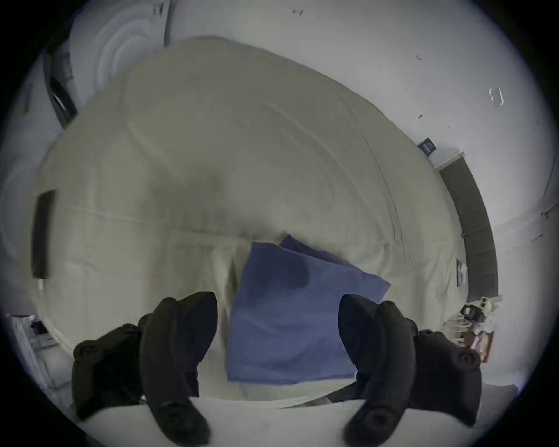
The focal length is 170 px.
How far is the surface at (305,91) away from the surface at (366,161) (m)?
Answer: Somewhere around 0.299 meters.
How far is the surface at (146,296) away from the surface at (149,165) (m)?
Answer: Somewhere around 0.178 meters.
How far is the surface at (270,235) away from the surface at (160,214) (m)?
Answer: Somewhere around 0.150 meters.
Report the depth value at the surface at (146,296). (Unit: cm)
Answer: It's 13.8 centimeters away.
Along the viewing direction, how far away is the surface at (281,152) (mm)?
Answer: I'd estimate 272 millimeters.
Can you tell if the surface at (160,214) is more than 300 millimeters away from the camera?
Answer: no
